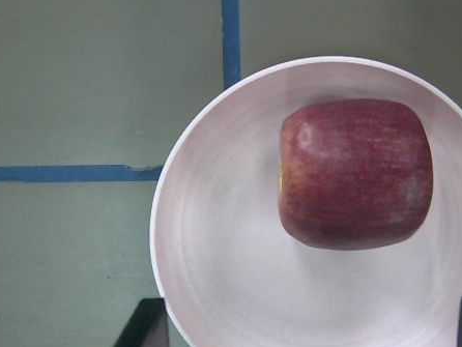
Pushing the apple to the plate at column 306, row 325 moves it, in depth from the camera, farther
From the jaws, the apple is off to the right as seen in the photo.
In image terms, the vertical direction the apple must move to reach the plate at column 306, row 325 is down.
